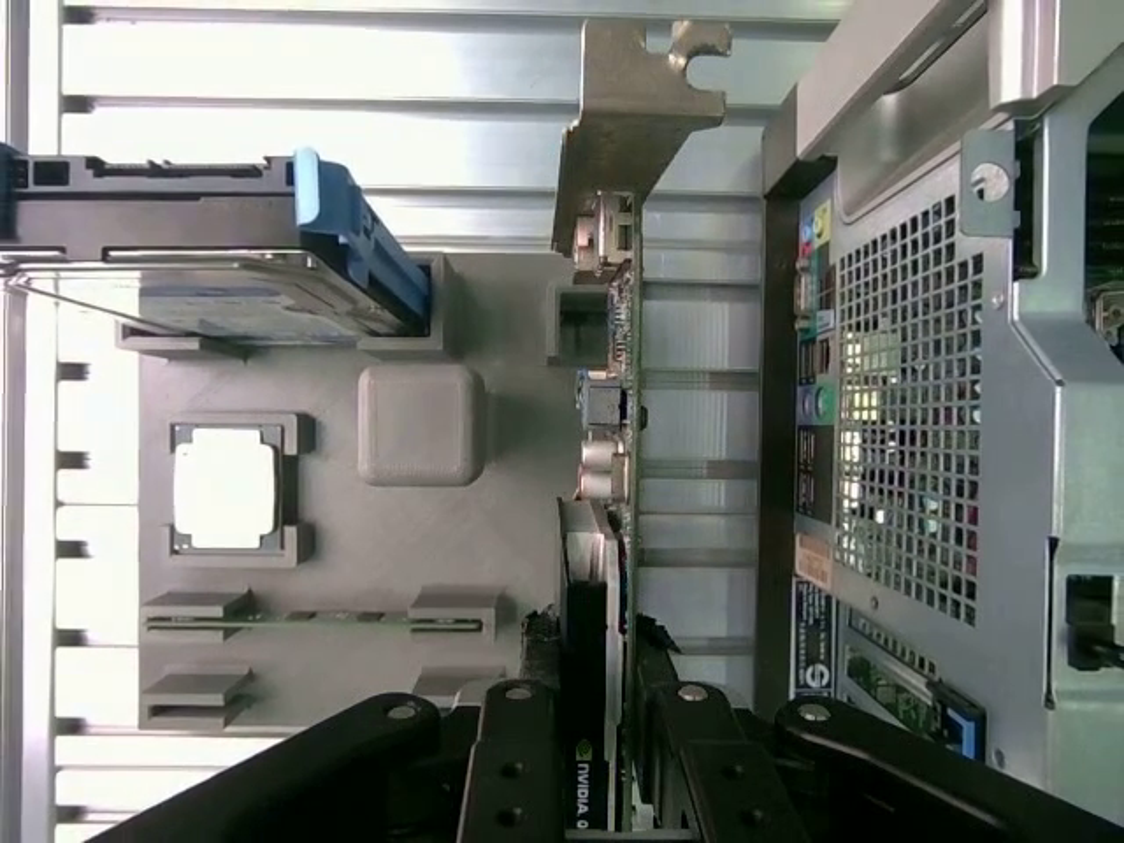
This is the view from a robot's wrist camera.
How far does the silver bracket at (989, 167) extend at its longest? Tell me briefly.
=> around 2.4 centimeters
What's the minimum gripper opening that fits around the silver bracket at (989, 167)? Tell me briefly.
=> Approximately 1.2 centimeters.
Camera distance of the silver bracket at (989, 167)? Tell me briefly.
=> I'd estimate 15.7 centimeters.
